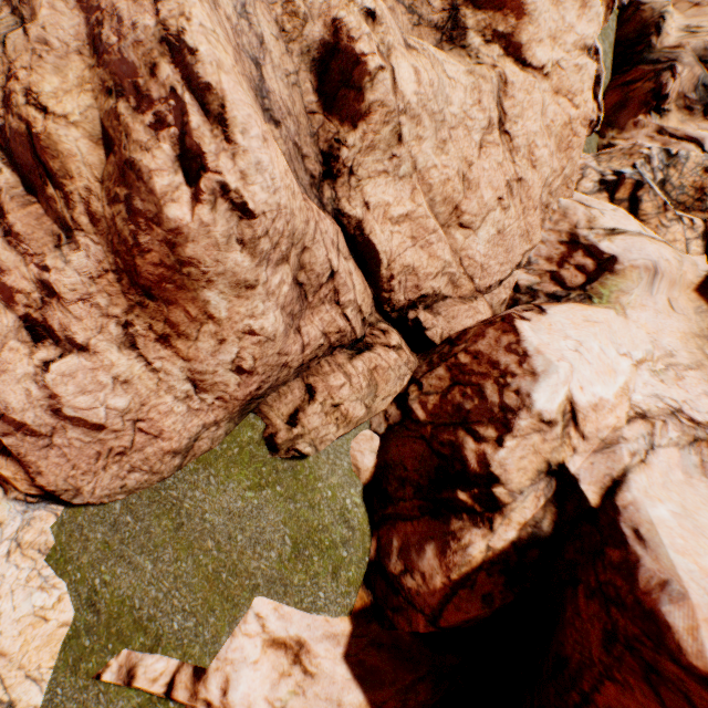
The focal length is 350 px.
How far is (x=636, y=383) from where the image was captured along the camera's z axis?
19.8ft

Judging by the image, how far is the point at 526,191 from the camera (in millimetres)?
7176

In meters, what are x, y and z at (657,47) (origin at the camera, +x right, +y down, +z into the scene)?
(8.24, -8.33, 9.61)

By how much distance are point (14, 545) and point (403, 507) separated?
250 inches

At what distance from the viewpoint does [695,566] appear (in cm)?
375

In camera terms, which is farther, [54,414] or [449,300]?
[449,300]

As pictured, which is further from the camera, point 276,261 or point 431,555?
point 431,555

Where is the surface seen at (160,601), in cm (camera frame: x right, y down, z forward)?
(-310, 397, 568)

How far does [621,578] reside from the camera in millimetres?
3891

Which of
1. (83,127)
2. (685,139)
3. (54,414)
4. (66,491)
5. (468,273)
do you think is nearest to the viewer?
(83,127)

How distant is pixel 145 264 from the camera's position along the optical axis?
168 inches

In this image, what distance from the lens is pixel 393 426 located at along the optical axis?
21.7 ft

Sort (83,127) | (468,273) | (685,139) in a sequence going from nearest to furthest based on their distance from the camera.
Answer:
(83,127), (468,273), (685,139)

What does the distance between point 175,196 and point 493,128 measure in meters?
5.74

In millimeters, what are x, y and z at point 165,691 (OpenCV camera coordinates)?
(-2868, 5139, 5383)

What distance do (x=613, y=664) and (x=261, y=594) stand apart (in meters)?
4.70

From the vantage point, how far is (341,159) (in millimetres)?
5469

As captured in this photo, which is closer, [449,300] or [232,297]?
[232,297]

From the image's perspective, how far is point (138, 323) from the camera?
15.6 feet

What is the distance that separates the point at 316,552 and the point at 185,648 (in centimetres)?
246

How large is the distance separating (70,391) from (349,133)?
5.44m

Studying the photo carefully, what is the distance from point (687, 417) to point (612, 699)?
4.25m

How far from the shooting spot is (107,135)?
4219mm
